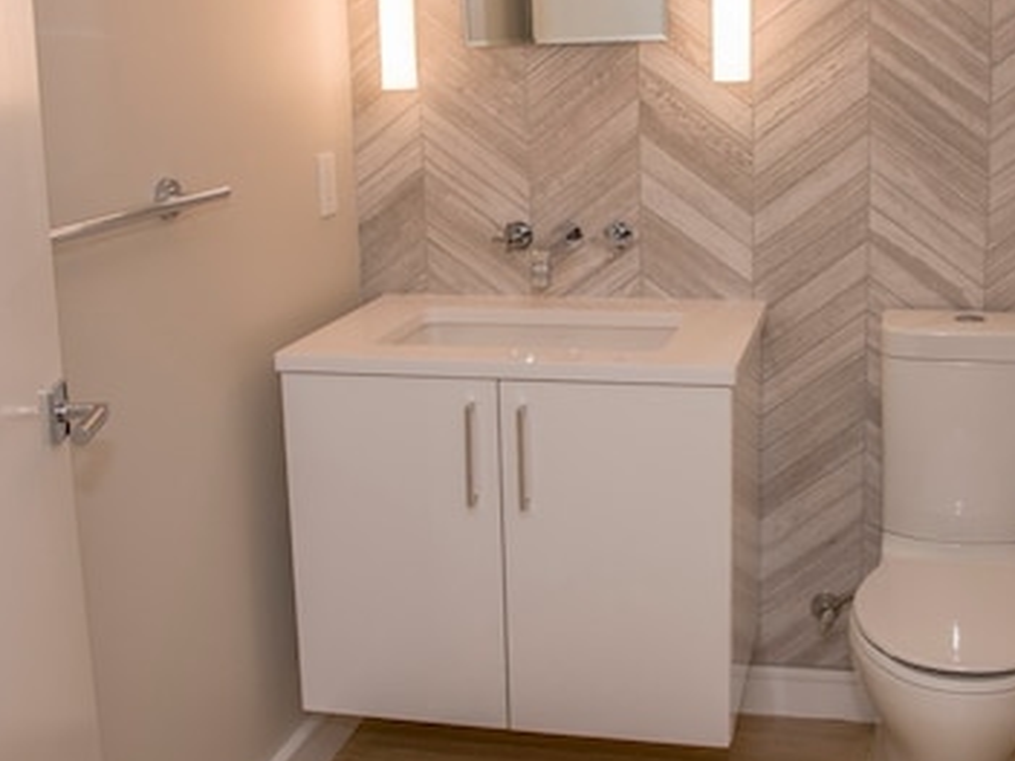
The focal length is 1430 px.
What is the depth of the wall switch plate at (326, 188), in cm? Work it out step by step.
Opposite edges: (326, 151), (328, 217)
Real size ≈ 13.3 cm
Size in the image = √((328 − 326)² + (217 − 151)²) = 66 px
Distance from the camera = focal length × real size / size in the image = 1430 × 13.3 / 66 = 288.2 cm
